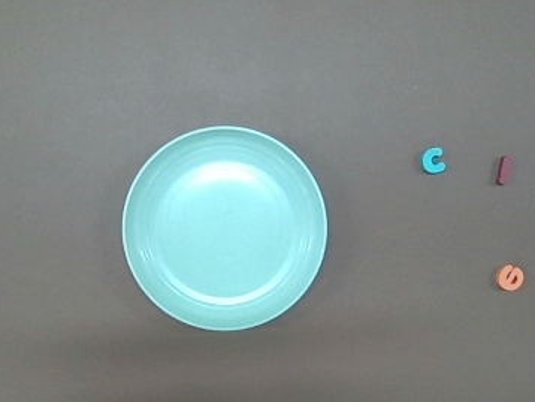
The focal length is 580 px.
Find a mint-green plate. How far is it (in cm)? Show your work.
Pixel: (224, 211)
Endpoints: (123, 228), (326, 228)
Apparent size = 326 - 123 = 203 px
True size ~ 19.6 cm
Depth = focal length * true size / apparent size = 580 * 19.6 / 203 = 56.0 cm
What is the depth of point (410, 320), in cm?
59.9
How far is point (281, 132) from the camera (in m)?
0.57
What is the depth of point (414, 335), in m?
0.60
